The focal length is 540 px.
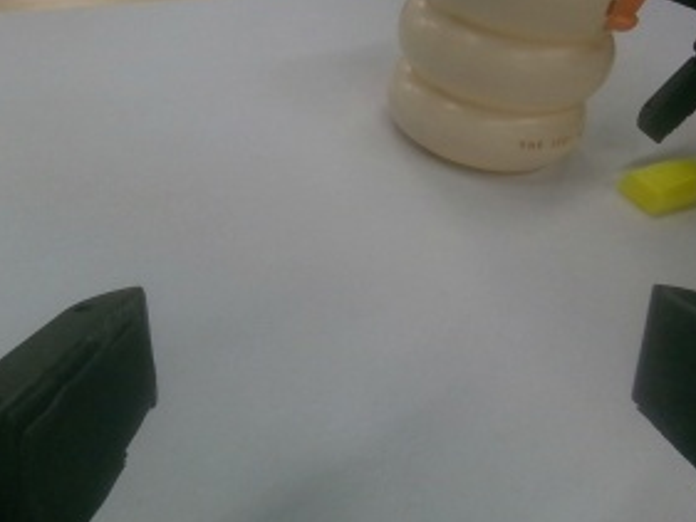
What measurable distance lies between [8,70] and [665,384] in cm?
32.5

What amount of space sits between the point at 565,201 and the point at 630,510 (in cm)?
15.1

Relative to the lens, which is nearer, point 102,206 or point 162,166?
point 102,206

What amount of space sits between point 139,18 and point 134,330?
1.106ft

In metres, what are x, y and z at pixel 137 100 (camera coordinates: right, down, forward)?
(-0.108, -0.083, 0.276)

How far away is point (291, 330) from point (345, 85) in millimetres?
187

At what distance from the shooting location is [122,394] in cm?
7.6

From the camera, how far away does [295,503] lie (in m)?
0.140

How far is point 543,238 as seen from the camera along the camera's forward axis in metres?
0.236

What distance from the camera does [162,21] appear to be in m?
0.353

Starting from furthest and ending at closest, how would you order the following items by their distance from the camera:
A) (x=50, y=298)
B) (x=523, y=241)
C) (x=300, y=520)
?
1. (x=523, y=241)
2. (x=50, y=298)
3. (x=300, y=520)

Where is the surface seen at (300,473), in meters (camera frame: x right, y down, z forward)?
(-0.013, 0.058, 0.146)

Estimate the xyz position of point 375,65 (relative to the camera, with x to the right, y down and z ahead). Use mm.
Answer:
(17, -124, 345)

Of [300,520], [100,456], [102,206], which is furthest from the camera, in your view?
[102,206]

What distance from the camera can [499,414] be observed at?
0.550 feet

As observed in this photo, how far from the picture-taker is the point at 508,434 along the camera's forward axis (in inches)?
6.43

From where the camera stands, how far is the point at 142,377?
0.270ft

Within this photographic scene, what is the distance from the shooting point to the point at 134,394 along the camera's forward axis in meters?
0.080

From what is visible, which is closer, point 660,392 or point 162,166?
point 660,392

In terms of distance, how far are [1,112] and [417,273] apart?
0.210 meters

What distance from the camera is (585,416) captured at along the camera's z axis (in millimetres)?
171

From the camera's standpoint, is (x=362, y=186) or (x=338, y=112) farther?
(x=338, y=112)

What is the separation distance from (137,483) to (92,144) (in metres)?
0.164
